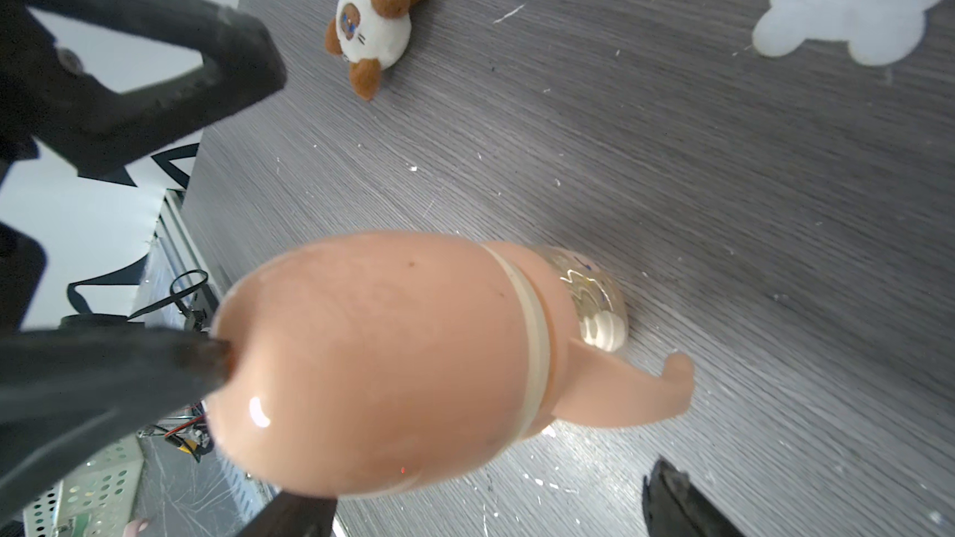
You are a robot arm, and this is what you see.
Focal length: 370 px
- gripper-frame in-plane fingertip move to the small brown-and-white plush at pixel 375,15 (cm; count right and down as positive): (-9.3, -11.7)
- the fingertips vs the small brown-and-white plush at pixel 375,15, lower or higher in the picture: lower
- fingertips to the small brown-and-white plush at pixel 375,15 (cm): 28.9
